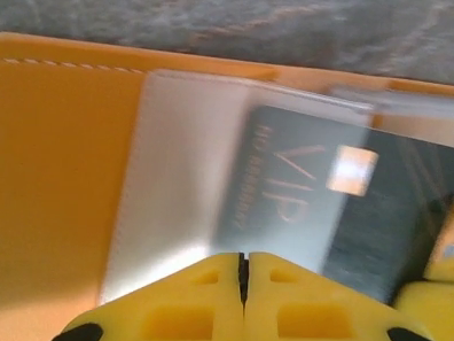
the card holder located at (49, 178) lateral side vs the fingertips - left
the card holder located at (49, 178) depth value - 8.4 cm
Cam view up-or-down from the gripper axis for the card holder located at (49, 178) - up
